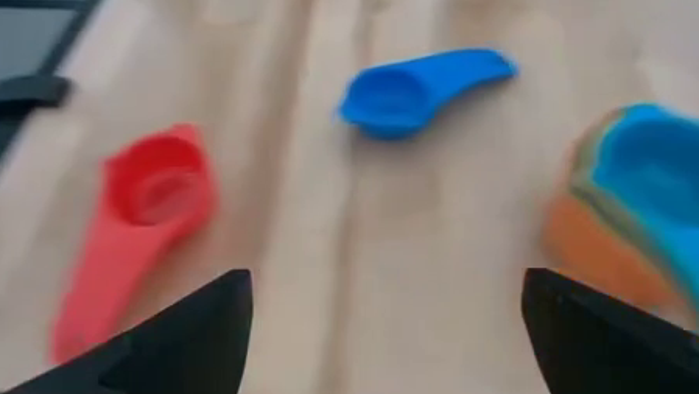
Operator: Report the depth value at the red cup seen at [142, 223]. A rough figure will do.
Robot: ~0.27 m
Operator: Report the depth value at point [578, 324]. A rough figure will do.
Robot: ~0.09 m
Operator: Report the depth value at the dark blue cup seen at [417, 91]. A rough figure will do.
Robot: ~0.31 m
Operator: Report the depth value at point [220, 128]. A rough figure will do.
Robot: ~0.32 m
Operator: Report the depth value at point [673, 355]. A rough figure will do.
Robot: ~0.07 m
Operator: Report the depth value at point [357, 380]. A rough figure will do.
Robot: ~0.23 m
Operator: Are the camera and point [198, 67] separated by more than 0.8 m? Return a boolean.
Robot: False
